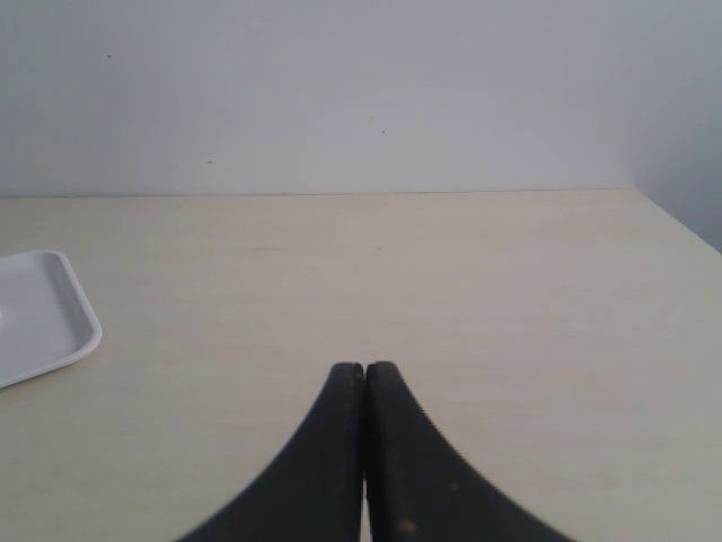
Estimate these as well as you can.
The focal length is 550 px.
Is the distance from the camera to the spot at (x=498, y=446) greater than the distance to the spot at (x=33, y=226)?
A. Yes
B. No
B

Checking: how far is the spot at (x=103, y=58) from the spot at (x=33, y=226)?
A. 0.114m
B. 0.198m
B

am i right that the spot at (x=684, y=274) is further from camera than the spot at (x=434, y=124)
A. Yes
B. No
B

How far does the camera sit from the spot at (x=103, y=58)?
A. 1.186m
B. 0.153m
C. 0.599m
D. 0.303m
C

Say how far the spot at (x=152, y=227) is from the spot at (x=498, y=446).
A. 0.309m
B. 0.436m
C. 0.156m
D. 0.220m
B

